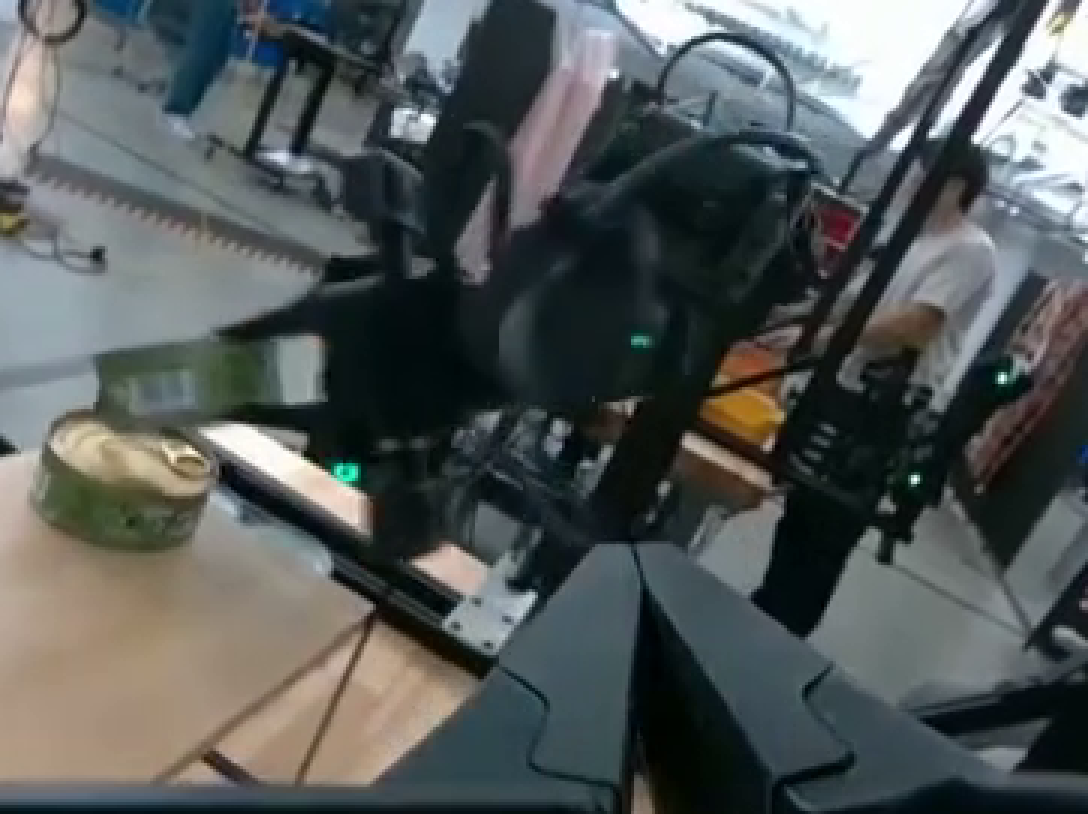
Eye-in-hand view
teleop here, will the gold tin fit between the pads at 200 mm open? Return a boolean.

True

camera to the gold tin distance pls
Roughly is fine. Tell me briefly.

Roughly 466 mm from the viewpoint.

